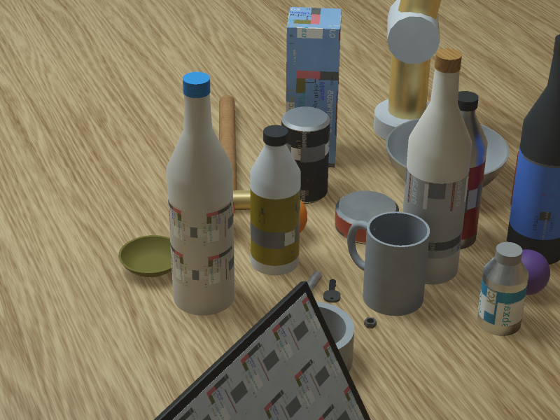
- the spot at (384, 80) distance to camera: 192 cm
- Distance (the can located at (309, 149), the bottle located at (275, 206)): 17 cm
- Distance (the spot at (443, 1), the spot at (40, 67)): 78 cm
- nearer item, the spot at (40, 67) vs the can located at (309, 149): the can located at (309, 149)
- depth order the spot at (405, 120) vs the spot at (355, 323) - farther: the spot at (405, 120)
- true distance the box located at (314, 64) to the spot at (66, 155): 40 cm
